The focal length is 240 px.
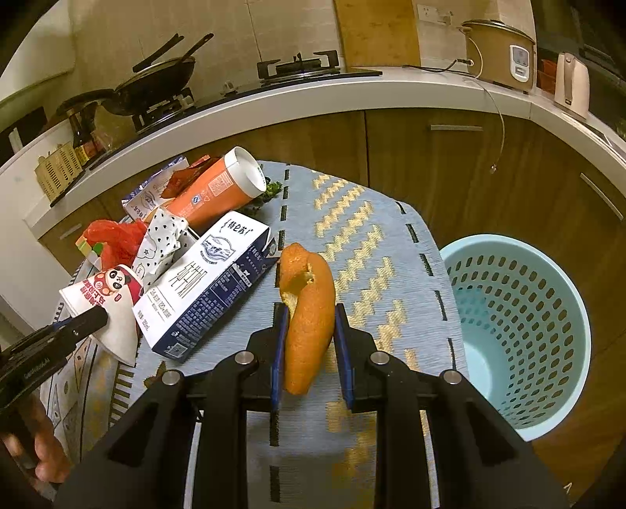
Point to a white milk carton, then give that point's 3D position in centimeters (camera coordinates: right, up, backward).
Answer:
[204, 290], at (-7.7, -2.5, -15.9)

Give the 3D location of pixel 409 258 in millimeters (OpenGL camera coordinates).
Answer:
(84, -3, -195)

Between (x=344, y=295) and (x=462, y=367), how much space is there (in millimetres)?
106

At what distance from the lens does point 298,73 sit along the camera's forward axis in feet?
1.557

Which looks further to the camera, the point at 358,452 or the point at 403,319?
the point at 403,319

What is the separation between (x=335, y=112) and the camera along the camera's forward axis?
0.344 metres

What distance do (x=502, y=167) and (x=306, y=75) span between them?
549mm

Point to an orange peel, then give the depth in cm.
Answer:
[309,313], 9.9 cm

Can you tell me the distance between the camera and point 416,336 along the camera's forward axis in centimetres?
14.9

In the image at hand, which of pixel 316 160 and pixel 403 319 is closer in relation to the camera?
pixel 403 319

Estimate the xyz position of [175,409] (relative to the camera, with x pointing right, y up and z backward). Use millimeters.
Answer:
(-40, -45, -52)

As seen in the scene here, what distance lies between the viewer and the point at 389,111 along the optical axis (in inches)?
14.13

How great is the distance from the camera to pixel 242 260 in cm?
17.6

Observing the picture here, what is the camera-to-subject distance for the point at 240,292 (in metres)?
0.178

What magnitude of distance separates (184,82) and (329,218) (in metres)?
0.641

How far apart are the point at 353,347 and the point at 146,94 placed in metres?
0.702

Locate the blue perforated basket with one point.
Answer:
(520, 325)

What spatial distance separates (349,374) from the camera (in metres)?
0.074

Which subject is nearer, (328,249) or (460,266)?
(328,249)

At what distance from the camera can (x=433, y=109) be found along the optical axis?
35.1cm
